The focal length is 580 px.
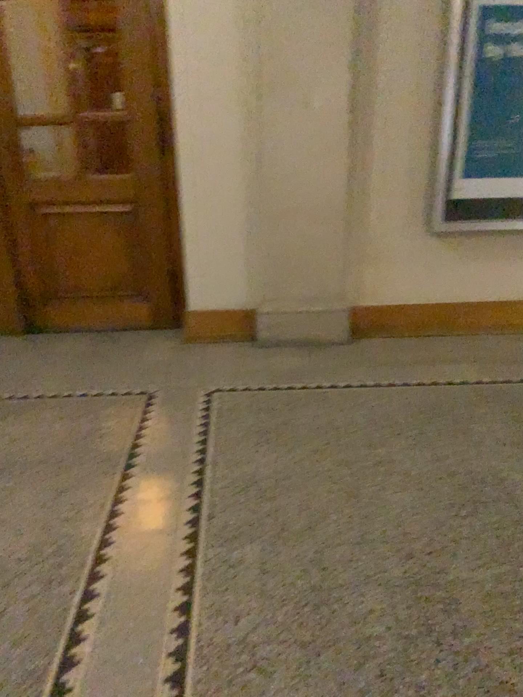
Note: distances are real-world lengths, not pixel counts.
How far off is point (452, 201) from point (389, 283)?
636mm

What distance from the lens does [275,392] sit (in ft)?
10.4

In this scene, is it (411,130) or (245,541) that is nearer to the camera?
(245,541)

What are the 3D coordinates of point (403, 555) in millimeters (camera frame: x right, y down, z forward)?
(494, 743, 1993)

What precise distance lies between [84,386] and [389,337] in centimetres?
198

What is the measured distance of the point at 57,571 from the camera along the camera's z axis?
1.94 m

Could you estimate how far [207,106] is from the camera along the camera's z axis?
3512mm

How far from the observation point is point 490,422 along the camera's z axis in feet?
9.11

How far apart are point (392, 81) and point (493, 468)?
7.45 feet

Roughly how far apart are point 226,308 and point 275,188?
837 mm

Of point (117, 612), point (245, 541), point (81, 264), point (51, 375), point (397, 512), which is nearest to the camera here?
point (117, 612)

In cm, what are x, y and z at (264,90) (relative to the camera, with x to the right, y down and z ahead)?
(2, -146, 334)

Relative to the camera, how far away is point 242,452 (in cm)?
261

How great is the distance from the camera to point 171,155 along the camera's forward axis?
3.50 metres

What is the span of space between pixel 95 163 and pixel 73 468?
208 centimetres

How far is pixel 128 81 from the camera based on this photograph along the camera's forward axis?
11.4 ft

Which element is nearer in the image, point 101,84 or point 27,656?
point 27,656

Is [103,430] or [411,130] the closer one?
[103,430]

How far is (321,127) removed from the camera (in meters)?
3.40

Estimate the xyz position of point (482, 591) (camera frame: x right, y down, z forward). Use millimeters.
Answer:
(705, 795, 1829)

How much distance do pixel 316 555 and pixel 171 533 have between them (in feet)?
1.75

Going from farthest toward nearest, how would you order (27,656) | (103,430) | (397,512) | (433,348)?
(433,348), (103,430), (397,512), (27,656)

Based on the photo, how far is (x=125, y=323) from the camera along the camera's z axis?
412 centimetres
